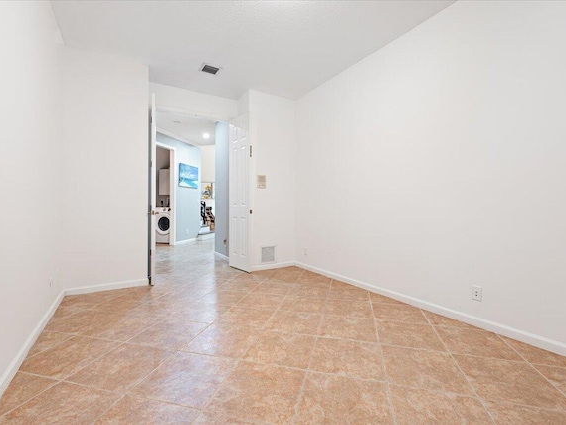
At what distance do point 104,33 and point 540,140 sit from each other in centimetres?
400

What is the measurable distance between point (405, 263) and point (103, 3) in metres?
3.79

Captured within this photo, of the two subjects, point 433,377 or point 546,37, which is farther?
point 546,37

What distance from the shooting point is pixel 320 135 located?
4119mm

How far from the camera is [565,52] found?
1.84m

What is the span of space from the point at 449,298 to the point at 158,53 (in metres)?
4.04

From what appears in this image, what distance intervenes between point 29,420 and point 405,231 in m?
3.06

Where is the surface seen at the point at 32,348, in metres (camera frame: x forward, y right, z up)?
(1.86, -1.76, -0.95)

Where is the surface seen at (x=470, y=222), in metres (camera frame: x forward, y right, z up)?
(2.34, 1.59, -0.08)

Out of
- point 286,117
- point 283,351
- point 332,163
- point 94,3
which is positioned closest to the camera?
point 283,351

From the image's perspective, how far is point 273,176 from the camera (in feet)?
14.7

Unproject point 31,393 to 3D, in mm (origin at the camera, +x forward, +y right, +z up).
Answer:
(1406, -1337, -960)

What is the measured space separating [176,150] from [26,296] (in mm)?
5792

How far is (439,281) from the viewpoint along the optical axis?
101 inches

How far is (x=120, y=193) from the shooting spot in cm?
327

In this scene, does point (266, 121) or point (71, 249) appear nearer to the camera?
point (71, 249)

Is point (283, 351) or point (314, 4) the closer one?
point (283, 351)

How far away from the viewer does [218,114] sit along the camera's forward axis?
4446 millimetres

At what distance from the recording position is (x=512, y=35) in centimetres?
208

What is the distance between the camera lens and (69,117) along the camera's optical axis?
298 cm

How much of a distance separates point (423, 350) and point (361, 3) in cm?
288

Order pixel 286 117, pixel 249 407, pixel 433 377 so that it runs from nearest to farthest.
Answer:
pixel 249 407 → pixel 433 377 → pixel 286 117

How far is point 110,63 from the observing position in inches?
126
